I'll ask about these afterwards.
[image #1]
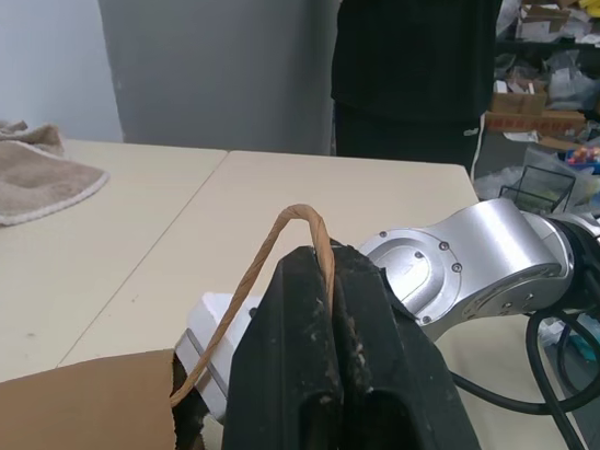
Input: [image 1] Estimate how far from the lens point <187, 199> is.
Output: 55.5 cm
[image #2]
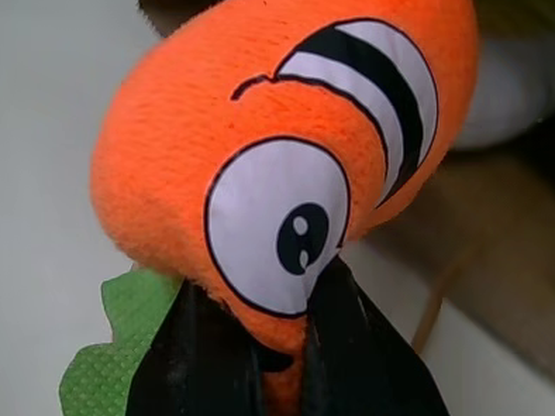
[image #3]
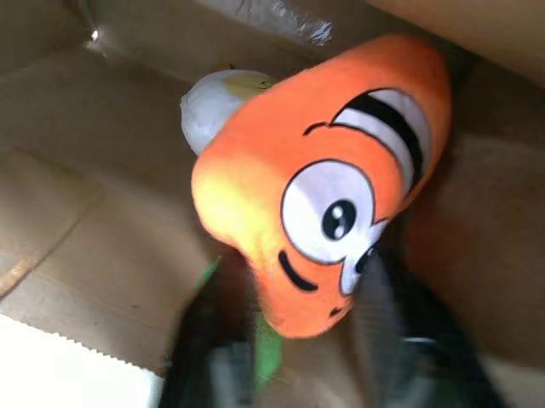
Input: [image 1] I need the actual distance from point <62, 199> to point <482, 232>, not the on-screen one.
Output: 50.6 cm
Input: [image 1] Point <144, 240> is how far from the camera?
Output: 47.3 cm
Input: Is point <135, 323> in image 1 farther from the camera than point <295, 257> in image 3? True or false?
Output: true
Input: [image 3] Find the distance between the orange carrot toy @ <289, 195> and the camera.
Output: 7.8 cm
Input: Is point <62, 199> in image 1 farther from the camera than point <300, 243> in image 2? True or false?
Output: true
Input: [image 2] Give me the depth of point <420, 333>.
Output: 17.3 cm
